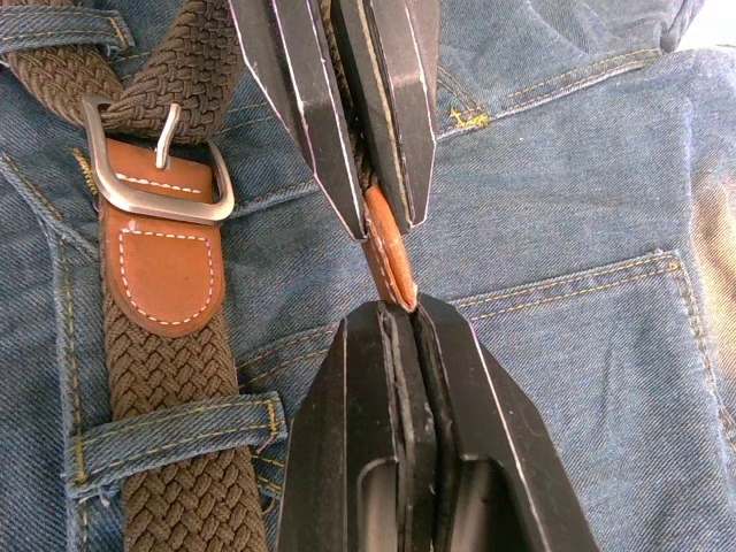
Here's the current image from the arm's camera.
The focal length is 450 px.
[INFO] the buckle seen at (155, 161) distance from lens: 13.9 cm
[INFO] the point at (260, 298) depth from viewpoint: 15.0 cm
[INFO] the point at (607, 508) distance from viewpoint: 17.3 cm
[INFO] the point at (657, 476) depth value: 18.0 cm
